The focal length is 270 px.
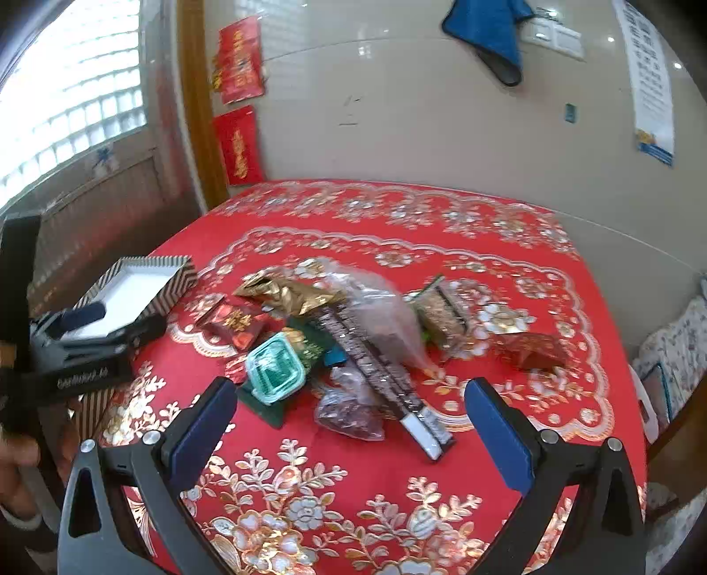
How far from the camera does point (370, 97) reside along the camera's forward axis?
525 mm

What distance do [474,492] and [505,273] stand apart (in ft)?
0.945

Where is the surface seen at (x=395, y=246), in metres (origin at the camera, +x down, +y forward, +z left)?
(-0.080, 0.402, -0.068)

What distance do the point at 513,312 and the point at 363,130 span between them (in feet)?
1.835

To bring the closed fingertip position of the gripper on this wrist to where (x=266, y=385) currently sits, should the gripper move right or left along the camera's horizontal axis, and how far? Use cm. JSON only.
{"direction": "left", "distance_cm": 6.7}

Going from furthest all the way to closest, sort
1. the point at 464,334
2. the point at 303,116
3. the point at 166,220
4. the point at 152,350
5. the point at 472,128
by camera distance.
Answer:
the point at 166,220 > the point at 303,116 > the point at 472,128 > the point at 152,350 > the point at 464,334

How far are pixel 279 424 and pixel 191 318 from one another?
7.69 inches

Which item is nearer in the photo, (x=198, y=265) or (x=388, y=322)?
(x=388, y=322)

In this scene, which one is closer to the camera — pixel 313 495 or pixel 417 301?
pixel 313 495

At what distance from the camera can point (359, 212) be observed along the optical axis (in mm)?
505

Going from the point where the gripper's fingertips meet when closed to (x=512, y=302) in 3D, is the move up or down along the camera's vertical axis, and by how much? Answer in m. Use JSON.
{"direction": "up", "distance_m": 0.032}

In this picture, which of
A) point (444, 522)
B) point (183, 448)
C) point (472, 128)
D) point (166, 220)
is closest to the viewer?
point (183, 448)

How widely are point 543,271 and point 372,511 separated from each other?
1.257ft

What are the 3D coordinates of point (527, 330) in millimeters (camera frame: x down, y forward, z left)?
(35, 256, -198)

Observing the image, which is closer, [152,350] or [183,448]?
[183,448]

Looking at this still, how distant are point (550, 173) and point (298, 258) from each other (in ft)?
2.039

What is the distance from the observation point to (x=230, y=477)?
165 mm

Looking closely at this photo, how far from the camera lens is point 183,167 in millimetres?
670

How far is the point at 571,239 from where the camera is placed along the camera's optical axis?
1.756 ft

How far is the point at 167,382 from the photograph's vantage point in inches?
9.11

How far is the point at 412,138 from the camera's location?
563mm

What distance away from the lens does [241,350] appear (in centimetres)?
26.1

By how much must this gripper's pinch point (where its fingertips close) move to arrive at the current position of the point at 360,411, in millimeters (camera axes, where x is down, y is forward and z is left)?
(42, 50, -6)

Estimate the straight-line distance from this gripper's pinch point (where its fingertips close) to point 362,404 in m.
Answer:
0.068

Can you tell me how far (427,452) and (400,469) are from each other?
0.025m

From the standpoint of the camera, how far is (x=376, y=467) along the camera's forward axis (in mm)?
173

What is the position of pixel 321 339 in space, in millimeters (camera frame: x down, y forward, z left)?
(36, 240, 26)
